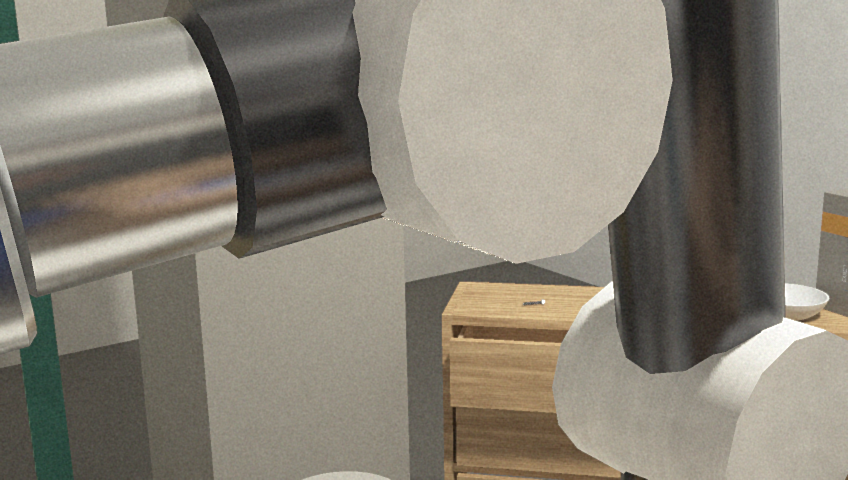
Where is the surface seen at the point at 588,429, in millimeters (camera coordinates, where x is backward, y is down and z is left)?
(-403, 81, -71)

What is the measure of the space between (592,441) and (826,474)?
0.093 metres

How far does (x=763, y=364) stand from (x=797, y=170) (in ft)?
10.288

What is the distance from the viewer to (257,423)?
1.542m

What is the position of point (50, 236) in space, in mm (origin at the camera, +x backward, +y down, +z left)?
(-198, -1, 79)

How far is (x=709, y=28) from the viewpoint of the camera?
0.316m

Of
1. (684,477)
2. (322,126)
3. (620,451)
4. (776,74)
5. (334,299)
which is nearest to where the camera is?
(322,126)

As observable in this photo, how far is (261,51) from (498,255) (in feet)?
0.245

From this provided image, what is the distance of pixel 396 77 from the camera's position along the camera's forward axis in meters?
0.208

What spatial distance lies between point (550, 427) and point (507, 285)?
294 millimetres

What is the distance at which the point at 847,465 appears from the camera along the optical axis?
0.385 metres

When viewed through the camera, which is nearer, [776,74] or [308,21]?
[308,21]

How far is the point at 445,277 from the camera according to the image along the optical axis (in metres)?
4.347

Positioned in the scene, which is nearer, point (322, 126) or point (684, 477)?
point (322, 126)

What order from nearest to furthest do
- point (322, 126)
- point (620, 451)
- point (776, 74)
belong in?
point (322, 126), point (776, 74), point (620, 451)

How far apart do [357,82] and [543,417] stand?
1.461 meters

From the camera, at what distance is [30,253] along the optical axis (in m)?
0.198

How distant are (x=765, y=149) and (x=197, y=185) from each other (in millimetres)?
216

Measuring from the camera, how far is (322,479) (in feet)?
1.526

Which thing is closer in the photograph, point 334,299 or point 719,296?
point 719,296

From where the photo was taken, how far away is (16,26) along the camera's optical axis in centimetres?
215.0

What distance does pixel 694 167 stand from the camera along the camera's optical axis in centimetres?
33.4

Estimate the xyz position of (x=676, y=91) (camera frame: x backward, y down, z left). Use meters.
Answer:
(-0.326, -0.052, -0.088)
